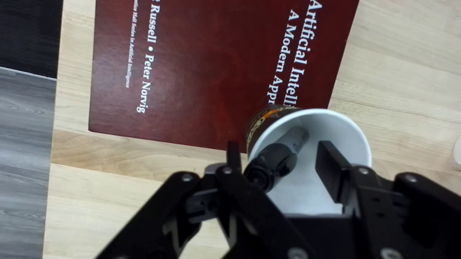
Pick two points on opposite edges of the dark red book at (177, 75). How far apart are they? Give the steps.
Real size ~ 24.2 cm
Edges: (92, 75), (336, 75)
Apparent size = 336 - 92 = 244 px
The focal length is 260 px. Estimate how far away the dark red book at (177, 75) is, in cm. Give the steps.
Depth = focal length * real size / apparent size = 260 * 24.2 / 244 = 25.8 cm
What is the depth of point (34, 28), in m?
1.016
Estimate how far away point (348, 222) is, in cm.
9.4
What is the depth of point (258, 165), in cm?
14.9
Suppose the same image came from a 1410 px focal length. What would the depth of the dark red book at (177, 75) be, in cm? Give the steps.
Depth = focal length * real size / apparent size = 1410 * 24.2 / 244 = 139.8 cm
